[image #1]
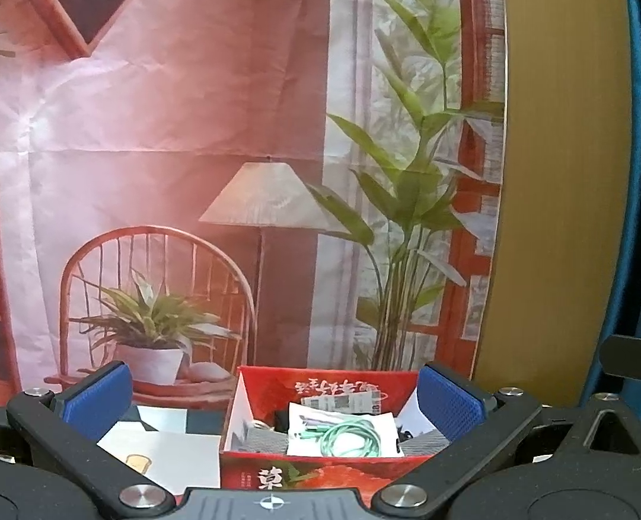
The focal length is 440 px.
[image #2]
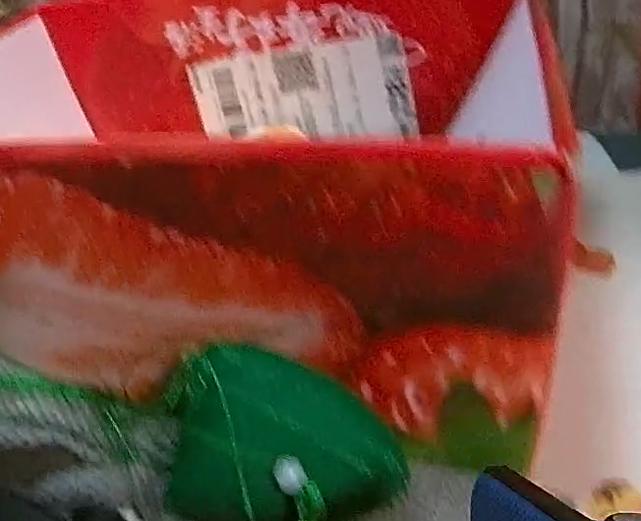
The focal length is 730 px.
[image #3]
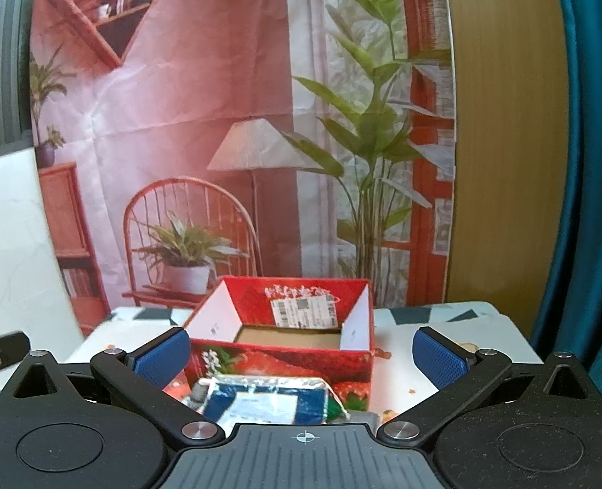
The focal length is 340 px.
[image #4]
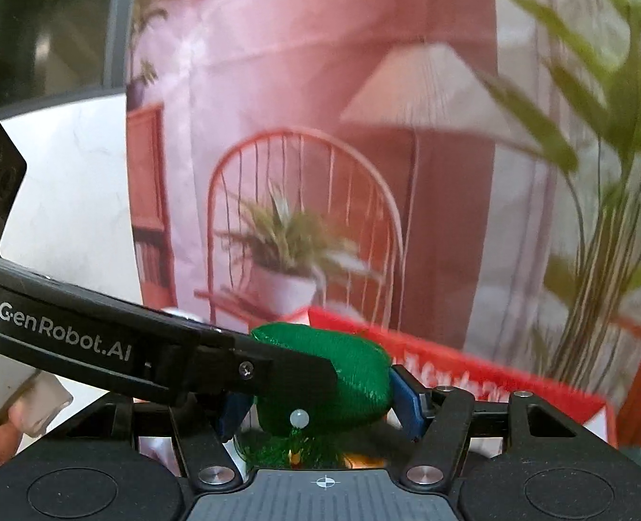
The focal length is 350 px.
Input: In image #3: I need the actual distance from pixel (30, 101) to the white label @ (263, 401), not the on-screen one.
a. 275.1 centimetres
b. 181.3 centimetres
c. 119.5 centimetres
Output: c
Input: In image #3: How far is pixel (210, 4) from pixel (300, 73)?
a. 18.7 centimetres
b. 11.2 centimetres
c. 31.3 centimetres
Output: c
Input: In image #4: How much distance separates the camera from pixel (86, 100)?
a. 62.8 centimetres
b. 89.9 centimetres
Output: b
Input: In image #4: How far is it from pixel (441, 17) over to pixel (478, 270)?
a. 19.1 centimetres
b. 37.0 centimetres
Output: b
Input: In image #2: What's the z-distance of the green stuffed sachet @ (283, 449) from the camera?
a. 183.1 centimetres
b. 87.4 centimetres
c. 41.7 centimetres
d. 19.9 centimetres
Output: d
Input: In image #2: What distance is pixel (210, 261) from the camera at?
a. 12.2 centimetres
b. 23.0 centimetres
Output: b
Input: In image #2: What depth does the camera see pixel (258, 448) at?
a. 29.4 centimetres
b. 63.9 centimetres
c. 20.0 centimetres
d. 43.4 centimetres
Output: c
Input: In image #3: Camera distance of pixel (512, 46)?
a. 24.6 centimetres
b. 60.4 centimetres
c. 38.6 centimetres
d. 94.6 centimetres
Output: b
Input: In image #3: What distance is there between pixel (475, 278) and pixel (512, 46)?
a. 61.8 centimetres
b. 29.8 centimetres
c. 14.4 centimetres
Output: a
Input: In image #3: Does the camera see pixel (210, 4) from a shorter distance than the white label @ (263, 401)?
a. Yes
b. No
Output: b
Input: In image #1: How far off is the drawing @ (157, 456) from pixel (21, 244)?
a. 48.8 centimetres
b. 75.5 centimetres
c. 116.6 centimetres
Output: a
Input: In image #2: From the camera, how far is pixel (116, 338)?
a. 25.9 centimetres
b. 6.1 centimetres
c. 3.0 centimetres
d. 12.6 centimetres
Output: a
